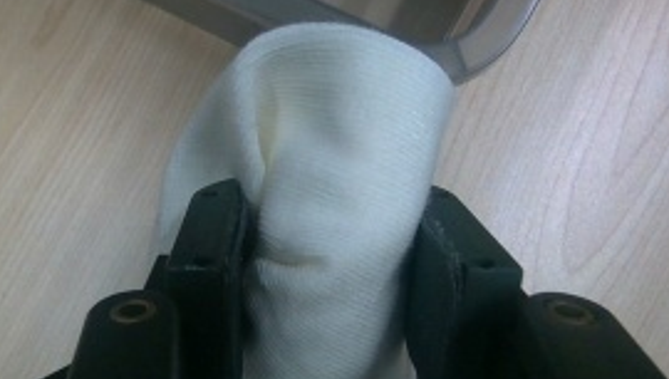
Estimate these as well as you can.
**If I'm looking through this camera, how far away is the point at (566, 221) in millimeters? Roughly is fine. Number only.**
211

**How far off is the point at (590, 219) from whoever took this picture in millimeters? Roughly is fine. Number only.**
211

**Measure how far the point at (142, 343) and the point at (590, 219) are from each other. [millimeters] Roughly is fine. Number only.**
189

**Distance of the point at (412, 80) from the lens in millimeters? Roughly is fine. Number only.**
95

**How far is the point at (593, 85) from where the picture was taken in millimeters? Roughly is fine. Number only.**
218

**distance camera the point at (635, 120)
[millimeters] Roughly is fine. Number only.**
217

